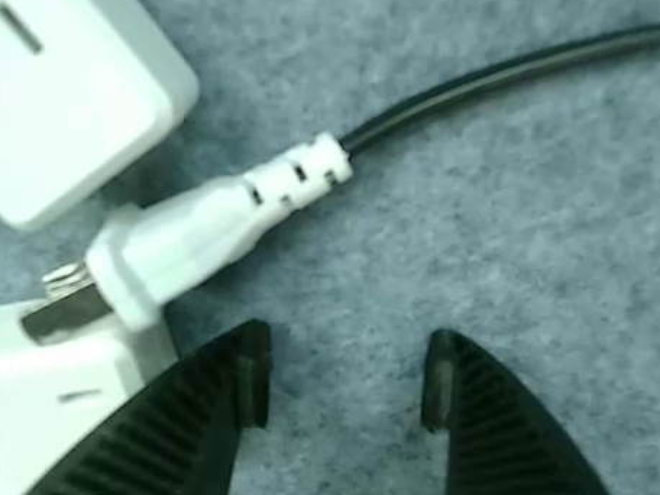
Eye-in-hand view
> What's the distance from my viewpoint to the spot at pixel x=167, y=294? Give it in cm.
9.1 cm.
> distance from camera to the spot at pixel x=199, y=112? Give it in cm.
10.0 cm.
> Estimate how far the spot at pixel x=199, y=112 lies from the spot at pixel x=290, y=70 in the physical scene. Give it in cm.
1.6 cm.
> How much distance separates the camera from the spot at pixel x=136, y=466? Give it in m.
0.087 m.
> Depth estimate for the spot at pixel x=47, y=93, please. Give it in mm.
78 mm.
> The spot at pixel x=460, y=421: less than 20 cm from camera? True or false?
True.
